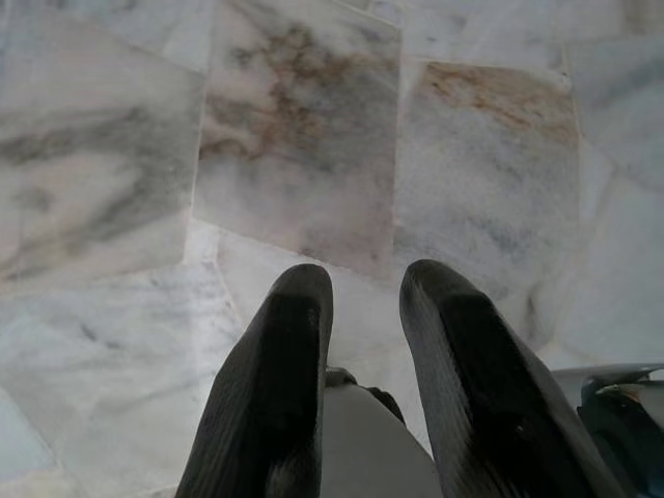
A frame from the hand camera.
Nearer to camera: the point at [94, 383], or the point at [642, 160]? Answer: the point at [94, 383]
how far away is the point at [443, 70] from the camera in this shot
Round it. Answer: 74 cm
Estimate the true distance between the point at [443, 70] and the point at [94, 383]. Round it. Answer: 76 cm
